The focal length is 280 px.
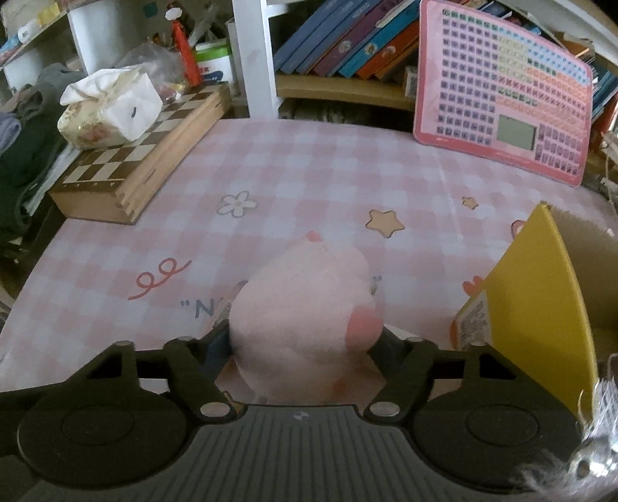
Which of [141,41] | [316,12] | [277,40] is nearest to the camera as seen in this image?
[316,12]

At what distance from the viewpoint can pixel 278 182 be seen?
0.972 ft

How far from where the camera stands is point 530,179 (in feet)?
0.984

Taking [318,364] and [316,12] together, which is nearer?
[318,364]

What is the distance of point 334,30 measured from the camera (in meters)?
0.335

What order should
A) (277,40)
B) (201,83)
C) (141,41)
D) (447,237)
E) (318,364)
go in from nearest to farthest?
(318,364)
(447,237)
(277,40)
(201,83)
(141,41)

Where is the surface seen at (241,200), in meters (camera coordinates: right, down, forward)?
(-0.057, -0.057, 0.283)

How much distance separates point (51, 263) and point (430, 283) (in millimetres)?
397

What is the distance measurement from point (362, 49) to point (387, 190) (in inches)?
10.10

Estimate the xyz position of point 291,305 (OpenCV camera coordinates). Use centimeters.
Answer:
(-0.3, 1.9, 11.1)

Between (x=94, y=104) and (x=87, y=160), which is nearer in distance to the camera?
(x=94, y=104)

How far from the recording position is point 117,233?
10.48 inches

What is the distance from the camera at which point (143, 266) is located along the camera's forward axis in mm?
238

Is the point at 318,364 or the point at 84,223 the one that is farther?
the point at 84,223

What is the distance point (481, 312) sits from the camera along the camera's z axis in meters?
0.151

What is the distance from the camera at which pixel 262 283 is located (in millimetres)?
123

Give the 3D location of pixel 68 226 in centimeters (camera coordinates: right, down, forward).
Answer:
(-29.4, -4.0, 28.3)

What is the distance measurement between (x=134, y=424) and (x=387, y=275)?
0.674ft

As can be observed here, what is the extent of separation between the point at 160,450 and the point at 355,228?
0.234 metres

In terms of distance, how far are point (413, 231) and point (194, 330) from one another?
203mm

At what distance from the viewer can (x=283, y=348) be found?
4.28 inches

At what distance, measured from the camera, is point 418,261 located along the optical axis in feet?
0.749
